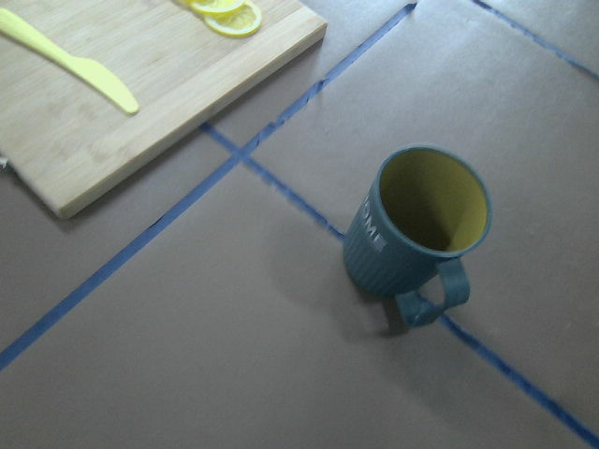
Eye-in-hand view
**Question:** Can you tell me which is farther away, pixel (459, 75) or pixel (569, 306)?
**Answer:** pixel (459, 75)

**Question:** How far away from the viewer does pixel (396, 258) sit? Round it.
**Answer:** 0.29 m

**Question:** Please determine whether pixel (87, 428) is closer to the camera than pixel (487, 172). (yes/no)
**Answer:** yes

